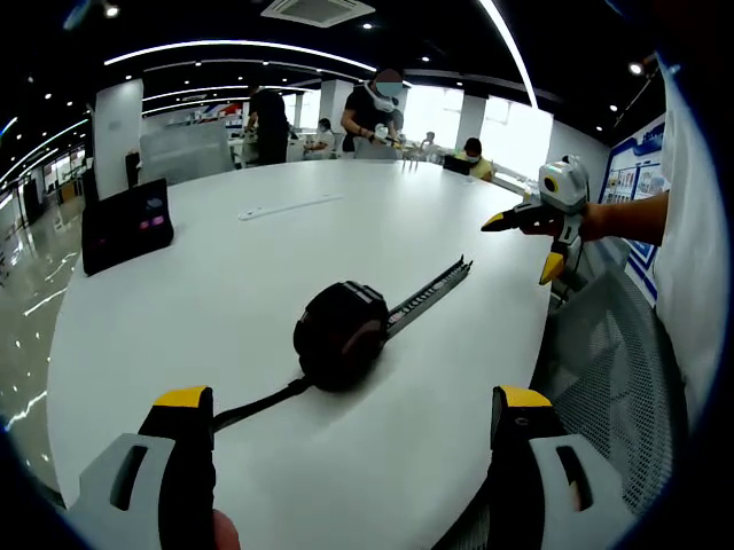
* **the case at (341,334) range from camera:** 0.17 meters
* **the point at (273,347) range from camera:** 0.23 meters
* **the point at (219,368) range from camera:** 0.20 meters
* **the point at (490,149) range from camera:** 4.21 meters
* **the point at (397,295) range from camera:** 0.33 meters
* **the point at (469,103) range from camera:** 3.96 meters
